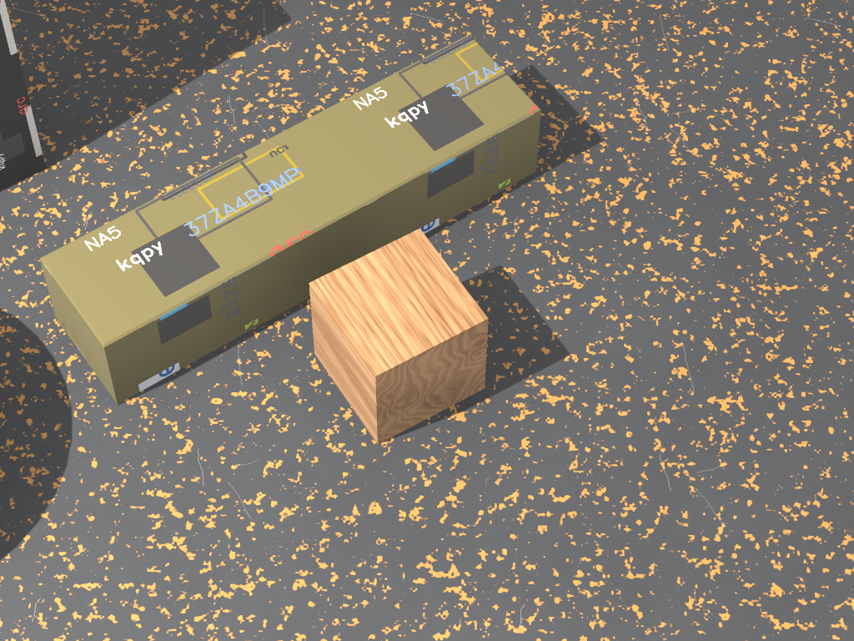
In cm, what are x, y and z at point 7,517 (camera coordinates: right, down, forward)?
(-14.6, 6.8, 69.6)

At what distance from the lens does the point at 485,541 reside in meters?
0.691

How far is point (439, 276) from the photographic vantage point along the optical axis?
69.8 cm

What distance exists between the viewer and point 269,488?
702 mm

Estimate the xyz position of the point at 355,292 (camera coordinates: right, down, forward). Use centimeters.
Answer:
(-2.5, -1.0, 69.4)

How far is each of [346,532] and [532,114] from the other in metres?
0.174

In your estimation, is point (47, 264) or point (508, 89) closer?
point (47, 264)

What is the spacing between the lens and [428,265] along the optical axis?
0.701 m

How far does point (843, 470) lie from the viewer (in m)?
0.708

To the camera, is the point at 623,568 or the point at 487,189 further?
the point at 487,189

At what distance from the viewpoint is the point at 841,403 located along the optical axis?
72.3 centimetres

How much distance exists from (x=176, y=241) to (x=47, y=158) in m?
0.099

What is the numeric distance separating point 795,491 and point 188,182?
0.245 metres

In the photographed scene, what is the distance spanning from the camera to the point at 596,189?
777mm

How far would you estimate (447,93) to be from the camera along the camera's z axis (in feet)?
2.473

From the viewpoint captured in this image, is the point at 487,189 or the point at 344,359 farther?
the point at 487,189

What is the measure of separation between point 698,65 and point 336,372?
0.693 ft
